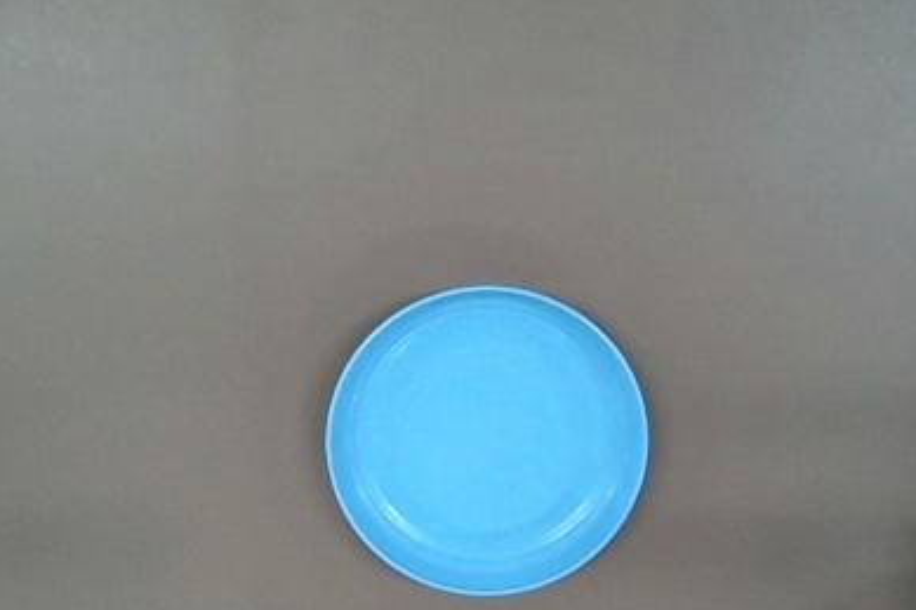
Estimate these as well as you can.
Q1. Quick check: width of the blue plate in cm? Number only.
A1. 19.8

